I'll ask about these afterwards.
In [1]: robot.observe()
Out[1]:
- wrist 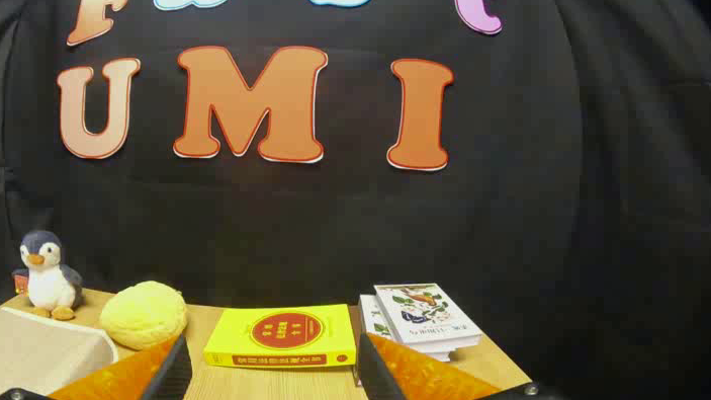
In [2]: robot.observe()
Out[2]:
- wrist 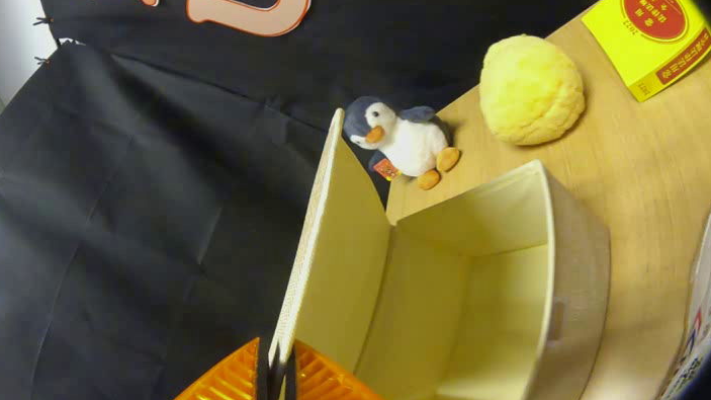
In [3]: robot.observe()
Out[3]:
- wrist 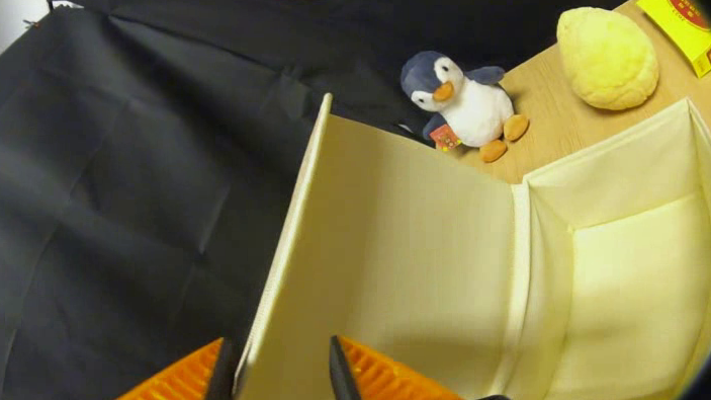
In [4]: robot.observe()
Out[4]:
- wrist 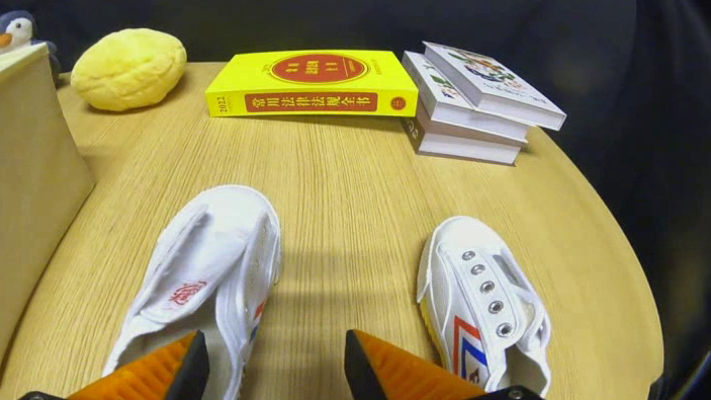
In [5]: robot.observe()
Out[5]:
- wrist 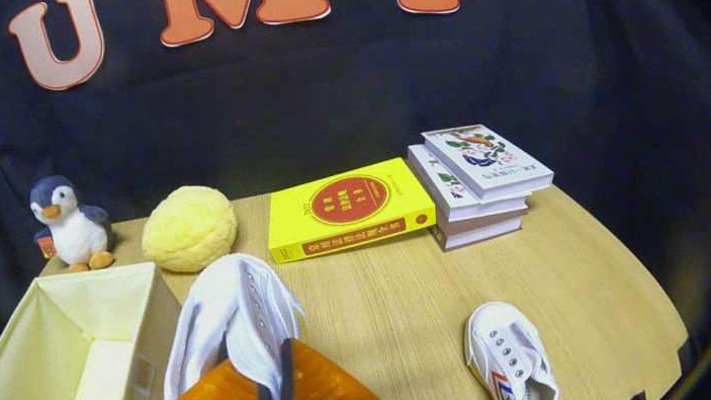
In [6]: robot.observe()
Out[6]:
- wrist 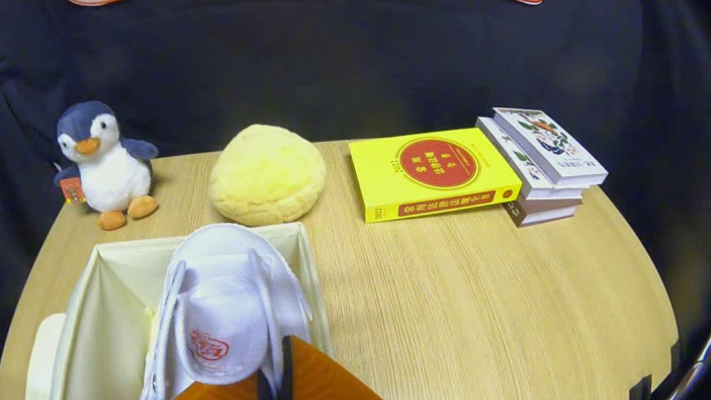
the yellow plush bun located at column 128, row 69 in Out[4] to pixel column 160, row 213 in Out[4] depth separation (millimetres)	59
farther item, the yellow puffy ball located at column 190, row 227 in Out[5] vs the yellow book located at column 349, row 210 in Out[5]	yellow book
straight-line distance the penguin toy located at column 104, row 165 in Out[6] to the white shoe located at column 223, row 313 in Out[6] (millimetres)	431
